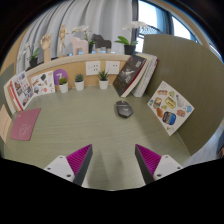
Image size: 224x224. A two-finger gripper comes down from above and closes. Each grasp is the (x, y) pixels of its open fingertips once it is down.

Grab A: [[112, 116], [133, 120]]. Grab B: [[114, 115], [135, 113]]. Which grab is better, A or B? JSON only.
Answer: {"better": "B", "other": "slips"}

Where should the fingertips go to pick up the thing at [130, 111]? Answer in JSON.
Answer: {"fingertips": [[114, 107], [133, 114]]}

